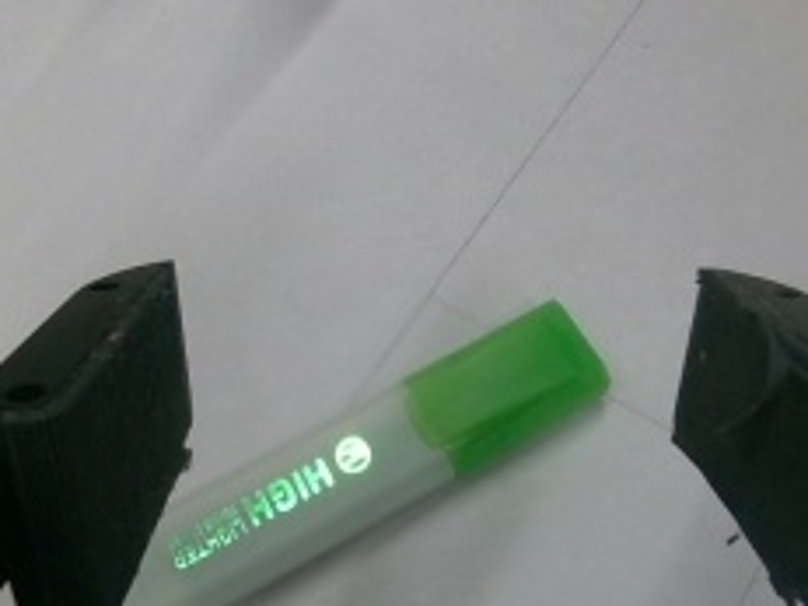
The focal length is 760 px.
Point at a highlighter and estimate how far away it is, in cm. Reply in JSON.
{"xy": [379, 478], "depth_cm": 15.9}
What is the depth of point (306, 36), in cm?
22.4
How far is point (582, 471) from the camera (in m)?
0.17
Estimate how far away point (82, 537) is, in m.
0.08
